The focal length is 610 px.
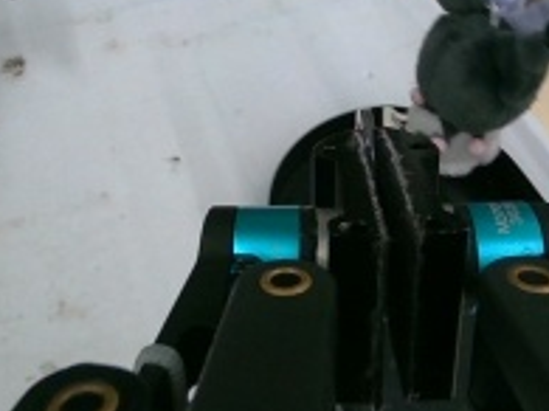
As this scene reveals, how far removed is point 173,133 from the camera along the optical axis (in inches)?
16.30

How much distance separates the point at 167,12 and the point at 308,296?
458 mm

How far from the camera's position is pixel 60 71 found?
1.474 ft

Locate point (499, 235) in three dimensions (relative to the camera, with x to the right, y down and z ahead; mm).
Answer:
(31, 4, 83)

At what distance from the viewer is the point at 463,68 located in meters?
0.279

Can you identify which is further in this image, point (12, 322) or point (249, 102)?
point (249, 102)

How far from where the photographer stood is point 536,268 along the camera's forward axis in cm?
7.1

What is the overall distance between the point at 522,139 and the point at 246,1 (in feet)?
0.802

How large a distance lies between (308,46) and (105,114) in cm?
15.9

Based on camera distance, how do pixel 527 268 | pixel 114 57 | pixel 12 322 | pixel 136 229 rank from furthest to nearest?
pixel 114 57
pixel 136 229
pixel 12 322
pixel 527 268

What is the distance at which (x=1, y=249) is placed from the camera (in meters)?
0.366

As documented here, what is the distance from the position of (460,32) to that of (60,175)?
260mm

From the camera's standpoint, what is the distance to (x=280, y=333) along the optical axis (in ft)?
0.209

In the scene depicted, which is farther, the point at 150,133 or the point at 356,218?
the point at 150,133

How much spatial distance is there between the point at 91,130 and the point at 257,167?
0.117 meters

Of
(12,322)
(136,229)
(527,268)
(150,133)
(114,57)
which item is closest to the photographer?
(527,268)

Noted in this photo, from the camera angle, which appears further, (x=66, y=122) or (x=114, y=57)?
(x=114, y=57)

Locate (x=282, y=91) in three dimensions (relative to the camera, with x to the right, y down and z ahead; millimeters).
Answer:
(6, -82, 436)

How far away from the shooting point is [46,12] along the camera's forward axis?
0.488 m

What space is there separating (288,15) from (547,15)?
0.838ft

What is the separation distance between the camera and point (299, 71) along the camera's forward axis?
1.465ft

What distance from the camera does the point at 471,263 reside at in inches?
3.25

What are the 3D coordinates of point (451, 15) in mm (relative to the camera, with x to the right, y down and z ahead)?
(87, -93, 290)
